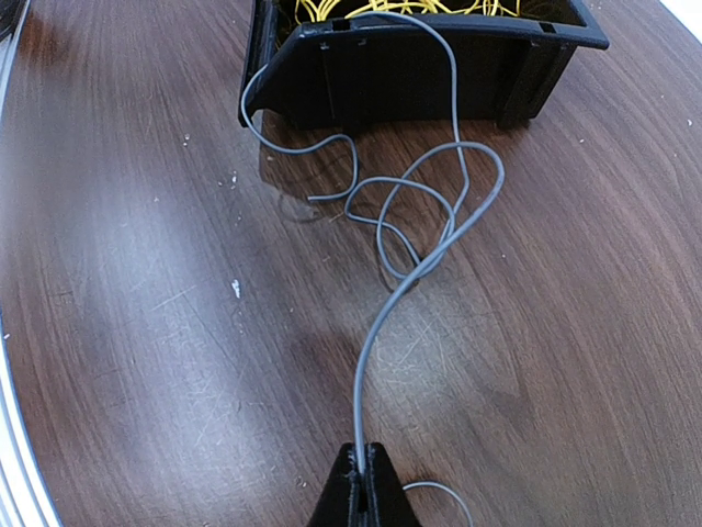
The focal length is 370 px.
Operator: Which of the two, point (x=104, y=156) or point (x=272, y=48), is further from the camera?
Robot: Point (x=104, y=156) is more distant.
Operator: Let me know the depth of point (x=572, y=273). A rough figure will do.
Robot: 7 inches, roughly.
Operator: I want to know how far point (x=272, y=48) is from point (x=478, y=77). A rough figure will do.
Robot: I'd say 4 inches.
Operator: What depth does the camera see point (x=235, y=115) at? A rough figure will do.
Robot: 8 inches, roughly.
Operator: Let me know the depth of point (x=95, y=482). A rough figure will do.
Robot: The camera is 6 inches from point (x=95, y=482).
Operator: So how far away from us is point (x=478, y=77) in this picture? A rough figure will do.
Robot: Close to 6 inches.
